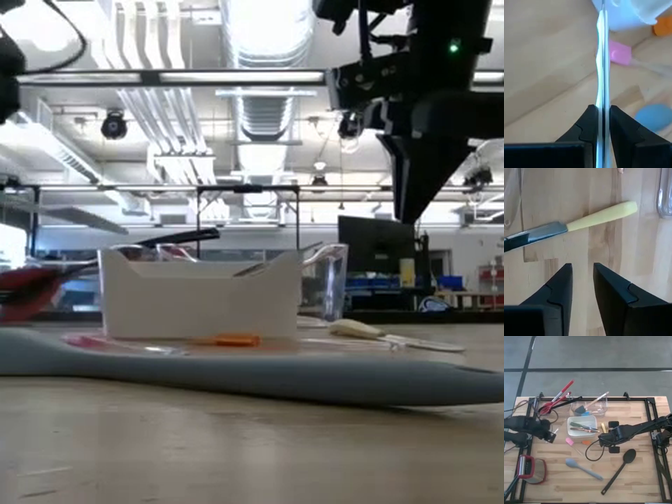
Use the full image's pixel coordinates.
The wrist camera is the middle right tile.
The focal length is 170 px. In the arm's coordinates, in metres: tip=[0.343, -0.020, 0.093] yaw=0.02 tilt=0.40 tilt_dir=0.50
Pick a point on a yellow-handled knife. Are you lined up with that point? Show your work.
Yellow-handled knife: at (560, 229)
Where the gripper would land: (549, 244)
Gap right in the image ≈ 0.013 m
Gap up in the image ≈ 0.018 m
Image right, in the arm's axes = (cos(yaw), sin(yaw)) = (cos(0.02), sin(0.02)) = (1.000, 0.020)
Image up, in the arm's axes = (-sin(yaw), cos(yaw)) = (-0.020, 1.000)
Move = gap right × image right + gap up × image up = 0.013 × (1.000, 0.020) + 0.018 × (-0.020, 1.000) = (0.013, 0.018) m
Target = tip + move = (0.343, -0.020) + (0.013, 0.018) = (0.356, -0.002) m
Distance to move = √(0.013² + 0.018²) = 0.022 m
Lined up (within 0.02 m)? 0.022 ≥ 0.02, so no
